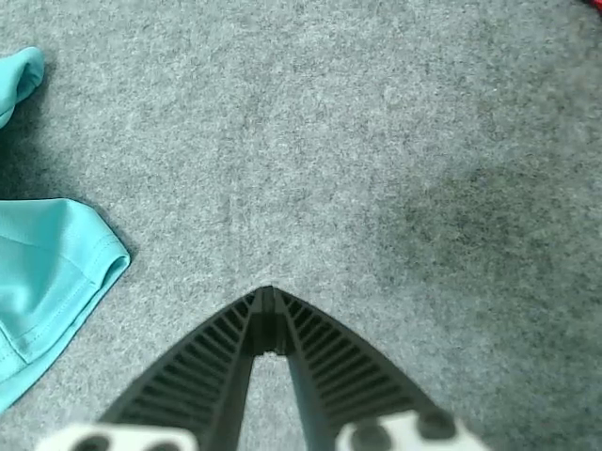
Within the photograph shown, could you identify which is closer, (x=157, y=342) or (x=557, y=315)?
(x=557, y=315)

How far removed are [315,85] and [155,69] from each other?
0.106m

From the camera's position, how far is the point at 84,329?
25.4cm

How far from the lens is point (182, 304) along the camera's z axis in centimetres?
24.2

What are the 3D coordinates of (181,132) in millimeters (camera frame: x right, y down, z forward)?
(-72, -57, 260)

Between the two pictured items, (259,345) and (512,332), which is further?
(512,332)

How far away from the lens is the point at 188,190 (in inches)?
9.95

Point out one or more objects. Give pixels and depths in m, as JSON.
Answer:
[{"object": "grey bench", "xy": [376, 141], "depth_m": 0.232}]

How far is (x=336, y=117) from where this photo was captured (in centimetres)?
23.9

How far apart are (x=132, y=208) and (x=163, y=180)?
2.6 centimetres

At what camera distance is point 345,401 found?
0.272 feet

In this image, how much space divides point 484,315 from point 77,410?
0.759 feet

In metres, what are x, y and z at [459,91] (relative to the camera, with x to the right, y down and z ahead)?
(0.085, -0.072, 0.226)

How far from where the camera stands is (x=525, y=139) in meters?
0.215

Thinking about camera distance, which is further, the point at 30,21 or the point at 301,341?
the point at 30,21

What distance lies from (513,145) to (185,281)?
0.624 ft

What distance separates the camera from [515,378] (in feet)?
0.656

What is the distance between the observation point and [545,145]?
0.213 meters
